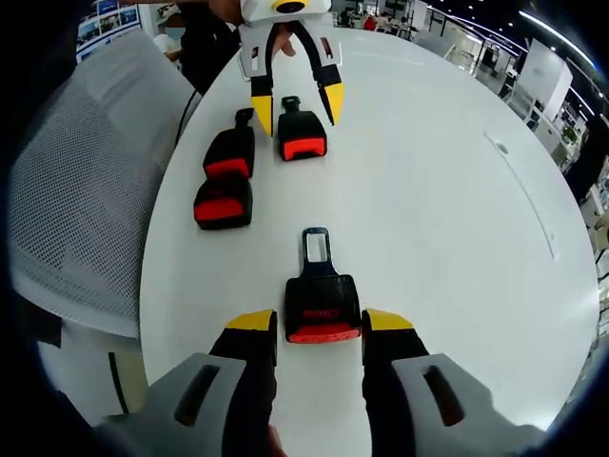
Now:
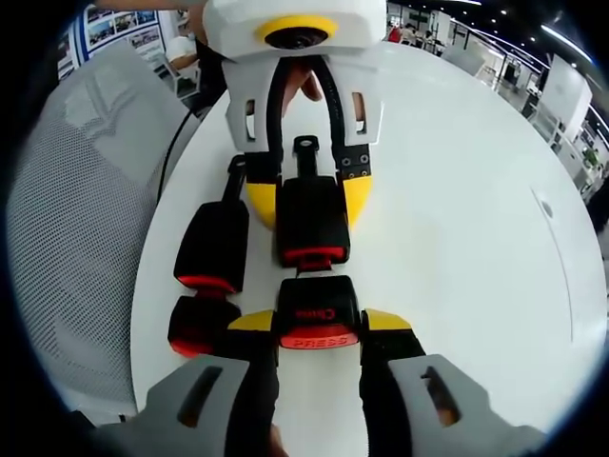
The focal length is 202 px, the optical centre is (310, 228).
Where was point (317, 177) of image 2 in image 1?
[300, 112]
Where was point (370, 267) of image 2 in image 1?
[342, 161]
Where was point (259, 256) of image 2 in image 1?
[265, 160]
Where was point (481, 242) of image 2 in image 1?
[428, 155]
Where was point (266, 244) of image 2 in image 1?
[270, 153]
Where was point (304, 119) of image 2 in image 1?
[289, 89]
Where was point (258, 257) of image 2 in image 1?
[265, 161]
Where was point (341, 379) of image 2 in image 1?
[332, 227]
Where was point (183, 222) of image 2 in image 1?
[203, 153]
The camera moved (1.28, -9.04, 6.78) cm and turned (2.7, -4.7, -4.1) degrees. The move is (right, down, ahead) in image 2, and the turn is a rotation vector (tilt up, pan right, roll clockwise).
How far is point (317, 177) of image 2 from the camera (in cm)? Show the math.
Match in image 1: (300, 112)
Lens distortion: too large to triangulate
Estimated depth ~ 15.4 cm
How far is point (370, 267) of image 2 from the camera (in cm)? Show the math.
Match in image 1: (342, 161)
Lens distortion: small
Without the rotation = (342, 161) rotated by (-2.7, 4.7, 4.1) degrees = (363, 173)
Shift in y = 173 - 267 = -94 px
Pixels from centre = 173 - 228 = -55 px
Depth = (focal length * move down - pixels from centre * move ahead) / shift = (202 * (-9.04) - (-55) * 6.78) / (-94) = (-1826.08 - (-372.9)) / (-94) = -1453.18 / (-94) = 15.5 cm
